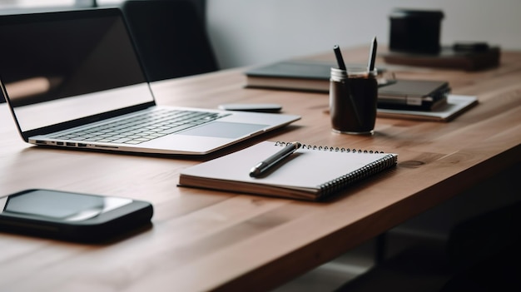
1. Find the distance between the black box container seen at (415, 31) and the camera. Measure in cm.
213.6 cm.
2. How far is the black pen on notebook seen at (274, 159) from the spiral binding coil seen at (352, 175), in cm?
8.1 cm.
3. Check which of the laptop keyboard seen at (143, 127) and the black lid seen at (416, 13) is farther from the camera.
The black lid.
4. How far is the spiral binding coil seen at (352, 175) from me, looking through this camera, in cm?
114.1 cm.
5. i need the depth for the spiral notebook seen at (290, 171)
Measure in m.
1.151 m.
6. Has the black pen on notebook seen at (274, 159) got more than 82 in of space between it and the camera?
Nope.
